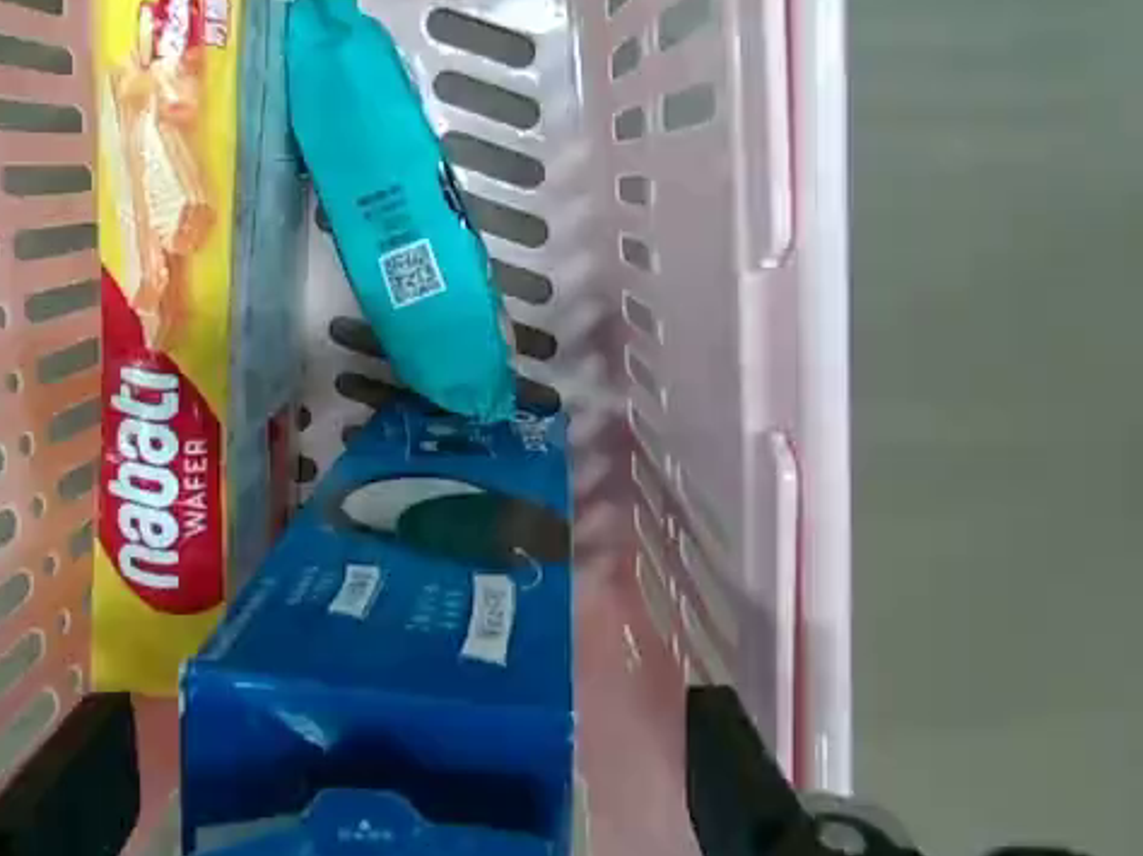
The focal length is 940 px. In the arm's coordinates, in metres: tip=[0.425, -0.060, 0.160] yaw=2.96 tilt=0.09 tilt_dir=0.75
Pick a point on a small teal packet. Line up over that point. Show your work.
Small teal packet: at (411, 249)
Where the gripper would land: (419, 695)
Error right in the image ≈ -0.013 m
Error up in the image ≈ 0.068 m
Image right, in the arm's axes = (cos(yaw), sin(yaw)) = (cos(2.96), sin(2.96)) = (-0.984, 0.181)
Image up, in the arm's axes = (-sin(yaw), cos(yaw)) = (-0.181, -0.984)
Move = error right × image right + error up × image up = -0.013 × (-0.984, 0.181) + 0.068 × (-0.181, -0.984) = (0.000, -0.069) m
Goal = tip + move = (0.425, -0.060) + (0.000, -0.069) = (0.425, -0.129) m
Distance to move = √(0.000² + (-0.069)²) = 0.069 m
Lined up before moving (within 0.02 m)? 0.069 ≥ 0.02, so no
